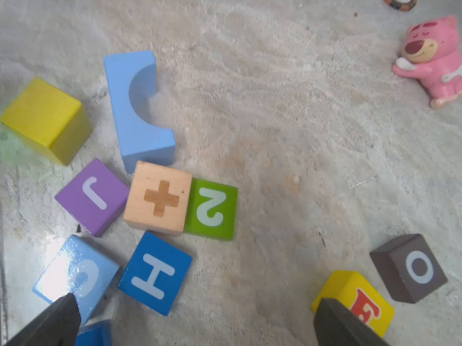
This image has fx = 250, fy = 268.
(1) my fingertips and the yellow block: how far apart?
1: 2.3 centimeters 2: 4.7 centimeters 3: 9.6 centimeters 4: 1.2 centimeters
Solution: 3
